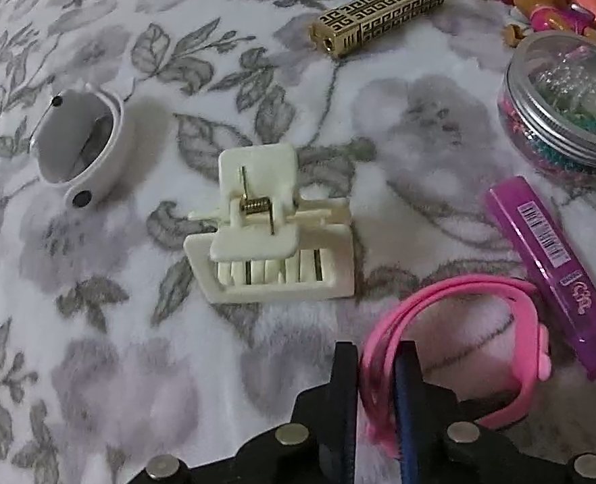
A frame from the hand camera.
Query: Check which of the floral blanket at (101, 358) and the gold patterned bar at (382, 14) is farther from the camera.
Result: Of the floral blanket at (101, 358) and the gold patterned bar at (382, 14), the camera is farther from the gold patterned bar.
Query: How far do you reckon the purple tube at (557, 267) is from pixel (88, 366), in cm?
Result: Taking depth into account, the purple tube at (557, 267) and pixel (88, 366) are 17.8 centimeters apart.
Query: Which sits closer to the camera, the small doll at (547, 1) or the pink watch at (459, 331), in this frame?
Result: Checking the small doll at (547, 1) against the pink watch at (459, 331), the one with less depth is the pink watch.
Query: What's the range from the camera to the purple tube at (557, 267), in cm?
Result: The range from the camera to the purple tube at (557, 267) is 12.2 centimeters.
Query: Give me the range from the camera to the white case at (84, 146). In cm, please.
Result: The distance between the lens and the white case at (84, 146) is 19.3 centimeters.
Query: Quick sanity check: pixel (56, 62) more than 10 centimeters out from the camera? Return a boolean.
Result: true
Query: Find the depth of pixel (128, 424). In cm, please.
Result: Seen from the camera, pixel (128, 424) lies at a depth of 13.3 centimeters.
